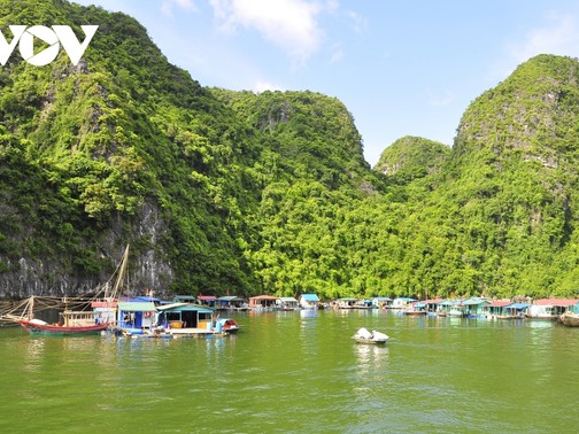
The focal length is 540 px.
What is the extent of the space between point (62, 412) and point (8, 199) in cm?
6011

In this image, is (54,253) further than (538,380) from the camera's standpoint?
Yes

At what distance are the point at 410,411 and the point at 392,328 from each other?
1471 inches

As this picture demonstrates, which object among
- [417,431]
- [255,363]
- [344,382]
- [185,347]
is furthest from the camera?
[185,347]

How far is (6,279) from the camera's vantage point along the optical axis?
227 ft

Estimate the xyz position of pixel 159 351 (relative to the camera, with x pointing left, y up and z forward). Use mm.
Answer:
(8813, -9158, 37352)

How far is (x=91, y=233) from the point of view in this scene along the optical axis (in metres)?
80.3

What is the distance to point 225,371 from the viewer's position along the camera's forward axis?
30255 millimetres

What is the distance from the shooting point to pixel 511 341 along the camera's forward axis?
4679 centimetres

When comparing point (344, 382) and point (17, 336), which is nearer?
point (344, 382)

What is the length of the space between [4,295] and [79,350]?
122 feet

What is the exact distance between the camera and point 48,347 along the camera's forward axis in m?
38.9

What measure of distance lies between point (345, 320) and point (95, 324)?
33.6 metres

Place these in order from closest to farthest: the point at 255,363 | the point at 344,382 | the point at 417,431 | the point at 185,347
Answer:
the point at 417,431
the point at 344,382
the point at 255,363
the point at 185,347

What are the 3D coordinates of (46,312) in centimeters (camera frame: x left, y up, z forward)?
(3140, -1243, 7206)

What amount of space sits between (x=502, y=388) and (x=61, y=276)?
63.4m

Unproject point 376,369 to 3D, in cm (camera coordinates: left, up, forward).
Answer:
(-513, -898, 3185)

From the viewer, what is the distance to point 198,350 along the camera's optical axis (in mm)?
38263

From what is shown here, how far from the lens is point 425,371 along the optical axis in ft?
103

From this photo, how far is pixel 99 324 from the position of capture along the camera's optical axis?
160 ft

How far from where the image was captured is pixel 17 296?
69.7 meters

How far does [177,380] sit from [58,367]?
7.62 meters

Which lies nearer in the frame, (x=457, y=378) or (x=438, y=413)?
(x=438, y=413)
